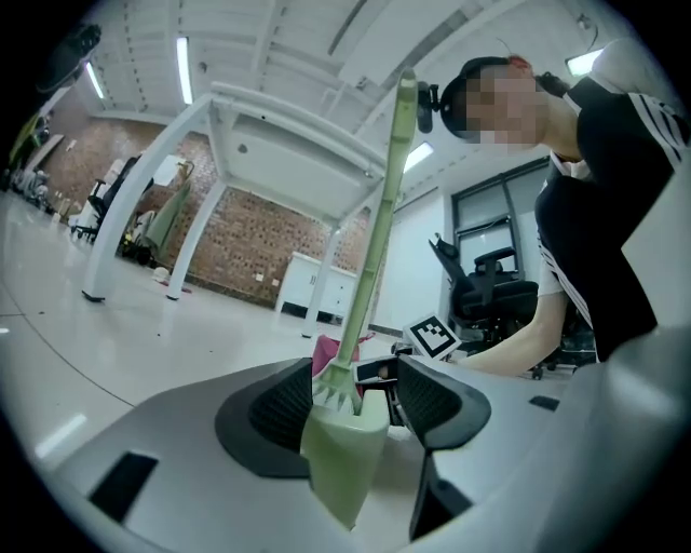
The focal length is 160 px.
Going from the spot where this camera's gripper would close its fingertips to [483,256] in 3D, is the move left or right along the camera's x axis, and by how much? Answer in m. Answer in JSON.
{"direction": "right", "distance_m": 0.736}

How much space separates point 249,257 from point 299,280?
87.1 cm

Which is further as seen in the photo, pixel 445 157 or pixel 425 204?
pixel 425 204

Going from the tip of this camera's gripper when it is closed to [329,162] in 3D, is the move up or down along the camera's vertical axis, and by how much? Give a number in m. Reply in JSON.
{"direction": "up", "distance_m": 0.456}

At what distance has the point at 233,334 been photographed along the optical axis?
50.6cm

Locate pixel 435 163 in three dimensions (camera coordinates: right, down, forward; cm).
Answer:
(145.5, -196.3, 230.5)

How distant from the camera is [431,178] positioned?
2.636 meters

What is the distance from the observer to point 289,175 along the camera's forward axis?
0.649 meters

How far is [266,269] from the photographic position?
223.3 centimetres

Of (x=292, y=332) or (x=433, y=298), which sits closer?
(x=292, y=332)

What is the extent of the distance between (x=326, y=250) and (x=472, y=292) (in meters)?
0.909

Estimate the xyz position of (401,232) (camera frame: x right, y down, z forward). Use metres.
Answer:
(1.018, -0.909, 3.198)

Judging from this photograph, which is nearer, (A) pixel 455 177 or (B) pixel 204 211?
(B) pixel 204 211

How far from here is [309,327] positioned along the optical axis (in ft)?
2.734

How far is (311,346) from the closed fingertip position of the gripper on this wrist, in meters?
0.644

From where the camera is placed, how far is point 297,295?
199.1 cm

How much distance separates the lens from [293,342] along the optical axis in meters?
0.652

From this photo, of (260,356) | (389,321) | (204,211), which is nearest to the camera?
(260,356)

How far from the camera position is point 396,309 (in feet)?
8.826

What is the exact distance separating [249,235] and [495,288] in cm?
276.6

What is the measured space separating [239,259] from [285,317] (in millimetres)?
1251

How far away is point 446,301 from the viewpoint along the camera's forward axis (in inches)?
80.05

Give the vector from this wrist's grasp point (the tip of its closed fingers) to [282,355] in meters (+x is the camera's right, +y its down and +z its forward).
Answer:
(-0.222, 0.192, 0.349)

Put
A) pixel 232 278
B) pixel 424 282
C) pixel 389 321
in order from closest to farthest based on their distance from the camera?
pixel 232 278 < pixel 424 282 < pixel 389 321

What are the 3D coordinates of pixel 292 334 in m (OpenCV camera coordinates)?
(-0.314, 0.304, 0.818)

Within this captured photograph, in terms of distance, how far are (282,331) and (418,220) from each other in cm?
292.5

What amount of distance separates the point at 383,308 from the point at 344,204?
2.457m
